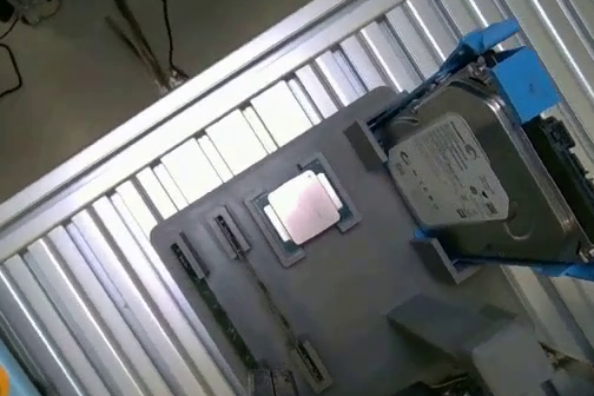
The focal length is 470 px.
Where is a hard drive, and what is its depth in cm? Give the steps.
Location: (473, 179)
Edges: (420, 99), (531, 260)
Apparent size = √((531 − 420)² + (260 − 99)²) = 196 px
True size ≈ 9.9 cm
Depth = focal length × true size / apparent size = 470 × 9.9 / 196 = 23.7 cm
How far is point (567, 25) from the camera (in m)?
0.343
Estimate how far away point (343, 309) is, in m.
0.339
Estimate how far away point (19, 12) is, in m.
1.085
